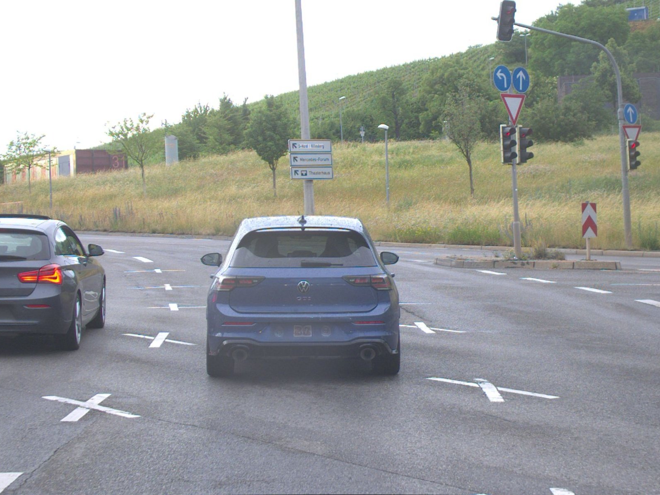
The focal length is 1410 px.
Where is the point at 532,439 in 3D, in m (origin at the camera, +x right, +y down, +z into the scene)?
(1.38, 1.29, 9.59)

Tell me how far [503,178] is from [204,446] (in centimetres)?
6164

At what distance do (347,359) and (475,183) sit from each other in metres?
55.8

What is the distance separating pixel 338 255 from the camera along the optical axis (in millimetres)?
11965

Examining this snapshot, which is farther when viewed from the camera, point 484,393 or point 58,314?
point 58,314

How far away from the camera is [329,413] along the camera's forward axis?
1087cm

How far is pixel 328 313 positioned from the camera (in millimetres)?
11832

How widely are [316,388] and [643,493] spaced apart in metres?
4.74

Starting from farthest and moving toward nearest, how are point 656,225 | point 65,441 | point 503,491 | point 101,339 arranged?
point 656,225 > point 101,339 > point 65,441 > point 503,491

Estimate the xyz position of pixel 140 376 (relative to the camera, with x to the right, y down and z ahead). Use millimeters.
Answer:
(-1769, 1199, 13200)

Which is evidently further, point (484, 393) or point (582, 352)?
point (582, 352)

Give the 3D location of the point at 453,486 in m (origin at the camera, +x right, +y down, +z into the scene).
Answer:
(0.70, 1.34, 7.99)

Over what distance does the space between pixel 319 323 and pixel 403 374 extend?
97 cm

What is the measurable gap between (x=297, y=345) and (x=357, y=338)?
19.9 inches

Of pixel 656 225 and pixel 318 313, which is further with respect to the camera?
pixel 656 225

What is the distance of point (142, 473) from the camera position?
333 inches

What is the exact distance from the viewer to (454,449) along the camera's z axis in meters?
9.35

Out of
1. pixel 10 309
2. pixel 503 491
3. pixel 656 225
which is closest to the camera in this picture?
pixel 503 491

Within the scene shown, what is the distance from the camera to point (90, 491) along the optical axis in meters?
8.01

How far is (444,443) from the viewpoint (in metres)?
9.48

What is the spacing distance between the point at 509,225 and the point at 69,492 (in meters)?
37.6

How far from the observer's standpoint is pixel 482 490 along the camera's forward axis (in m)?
7.96

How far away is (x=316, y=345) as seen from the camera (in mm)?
11723
